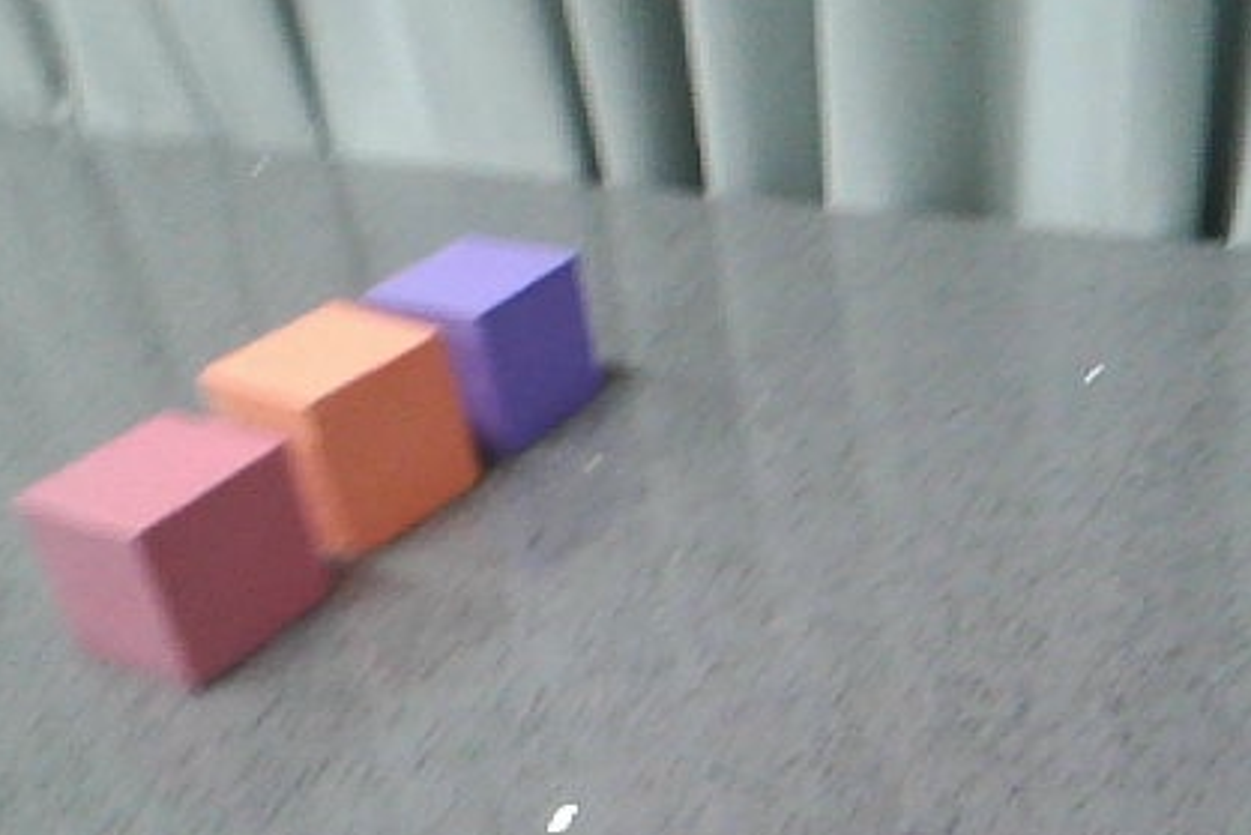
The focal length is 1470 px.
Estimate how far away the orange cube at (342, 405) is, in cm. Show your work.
Real size ≈ 8.5 cm
Endpoints: (299, 321), (406, 528)
Size in the image = √((406 - 299)² + (528 - 321)²) = 233 px
Distance from the camera = focal length × real size / size in the image = 1470 × 8.5 / 233 = 53.6 cm
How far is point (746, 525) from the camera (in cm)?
51.6
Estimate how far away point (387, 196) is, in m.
0.849
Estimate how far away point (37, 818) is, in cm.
42.4
